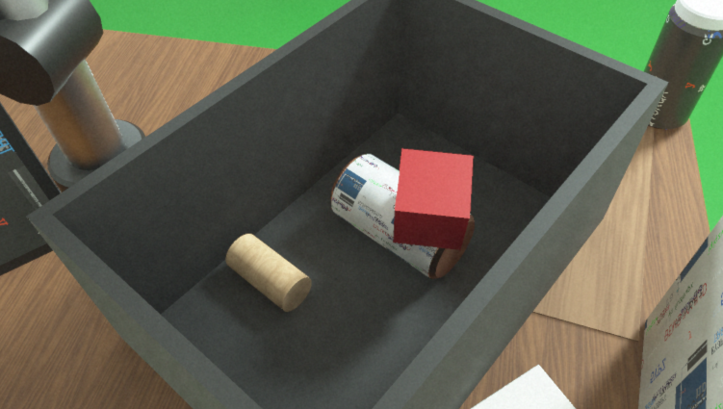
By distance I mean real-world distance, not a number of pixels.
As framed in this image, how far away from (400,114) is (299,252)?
213 mm

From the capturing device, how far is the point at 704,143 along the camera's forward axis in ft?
5.68

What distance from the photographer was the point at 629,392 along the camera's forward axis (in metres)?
0.47

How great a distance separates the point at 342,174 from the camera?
53.6 centimetres

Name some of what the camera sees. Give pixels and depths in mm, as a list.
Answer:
- jar (691, 49): 565 mm
- cylinder (269, 272): 505 mm
- cube (432, 199): 440 mm

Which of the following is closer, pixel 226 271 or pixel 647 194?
pixel 226 271

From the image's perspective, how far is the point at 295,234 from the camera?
1.878 ft

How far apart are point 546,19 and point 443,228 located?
1.92 metres

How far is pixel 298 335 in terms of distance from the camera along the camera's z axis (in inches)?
19.90

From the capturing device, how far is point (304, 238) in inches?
22.41

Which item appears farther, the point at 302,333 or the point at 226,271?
the point at 226,271

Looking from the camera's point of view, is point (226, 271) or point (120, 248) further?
point (226, 271)

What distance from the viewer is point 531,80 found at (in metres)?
0.52

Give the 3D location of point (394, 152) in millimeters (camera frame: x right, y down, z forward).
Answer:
(35, -56, 636)

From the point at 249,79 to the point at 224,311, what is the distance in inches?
8.01

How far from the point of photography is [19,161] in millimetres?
408

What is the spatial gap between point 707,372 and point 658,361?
0.10 metres

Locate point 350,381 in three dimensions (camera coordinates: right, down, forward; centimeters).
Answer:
(-0.9, 14.3, 47.8)
